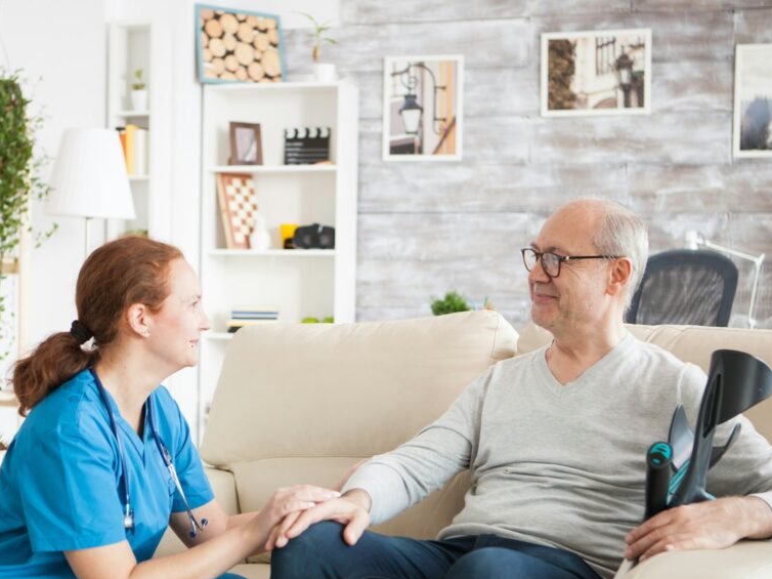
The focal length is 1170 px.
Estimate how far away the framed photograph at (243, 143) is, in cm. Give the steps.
Opposite edges: (245, 122), (245, 165)
Physical size: about 21.3 cm
Size in pixels = 165 - 122 = 43 px
Depth = focal length * physical size / size in pixels = 1170 * 21.3 / 43 = 579.6 cm
